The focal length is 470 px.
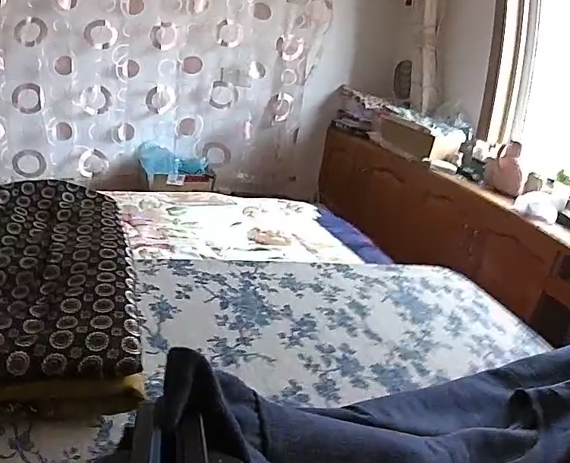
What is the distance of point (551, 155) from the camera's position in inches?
71.03

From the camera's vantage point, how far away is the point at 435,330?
0.499 meters

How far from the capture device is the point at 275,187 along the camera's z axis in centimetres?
237.7

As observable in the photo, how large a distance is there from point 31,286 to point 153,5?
186.8 centimetres

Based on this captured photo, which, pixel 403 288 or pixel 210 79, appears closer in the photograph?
pixel 403 288

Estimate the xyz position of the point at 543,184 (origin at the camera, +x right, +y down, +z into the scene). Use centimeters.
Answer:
(104.3, -21.9, 166.6)

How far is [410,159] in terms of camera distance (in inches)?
75.80

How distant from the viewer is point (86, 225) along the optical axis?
0.403 m

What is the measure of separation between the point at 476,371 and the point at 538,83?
191.2 cm

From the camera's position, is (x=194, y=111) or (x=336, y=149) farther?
(x=336, y=149)

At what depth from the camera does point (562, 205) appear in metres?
1.616

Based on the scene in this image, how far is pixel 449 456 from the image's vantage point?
0.690ft

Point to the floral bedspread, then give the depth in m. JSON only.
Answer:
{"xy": [318, 318], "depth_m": 0.469}

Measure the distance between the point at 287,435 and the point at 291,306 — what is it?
0.289 meters

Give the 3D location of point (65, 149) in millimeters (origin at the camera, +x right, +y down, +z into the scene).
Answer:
(-930, -382, 1872)

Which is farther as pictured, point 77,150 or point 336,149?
point 336,149

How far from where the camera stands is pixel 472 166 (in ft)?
6.408

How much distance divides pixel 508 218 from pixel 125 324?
1.519 meters
